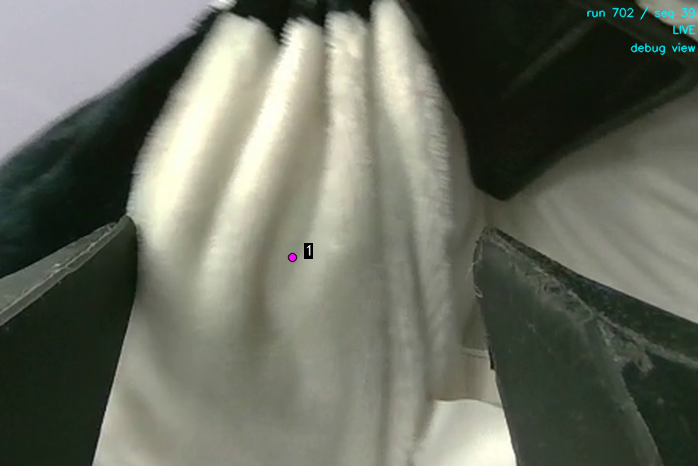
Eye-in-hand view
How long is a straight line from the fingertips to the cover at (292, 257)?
0.8 centimetres
